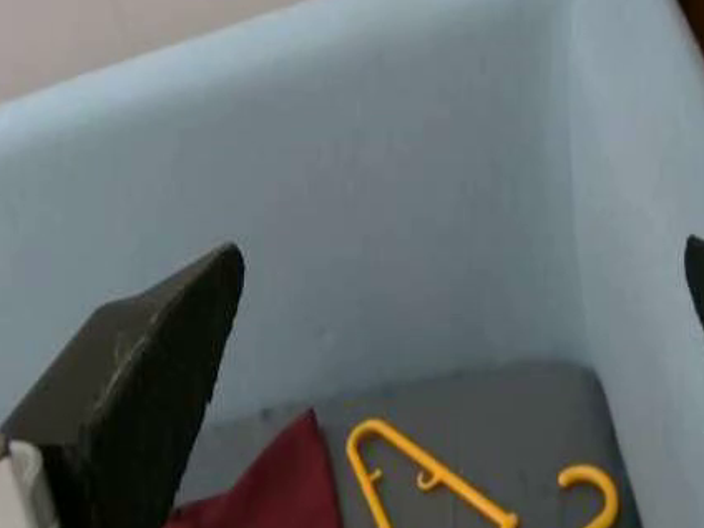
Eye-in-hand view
Find the real distance, not the image one, between the point at (195, 173) and the point at (356, 5). -> Around 25.6 cm, point to point.
please estimate depth for the point at (195, 173) -> That's 70.8 cm.
Out of the point at (140, 321) and the point at (97, 288), which one is the farther away? -> The point at (97, 288) is the more distant one.
How far does the point at (596, 321) lie from the point of view of this shot? -> 54.6 cm, roughly.
In terms of depth, which comes first from the camera: the point at (400, 238) or the point at (606, 93)? -> The point at (606, 93) is closer to the camera.
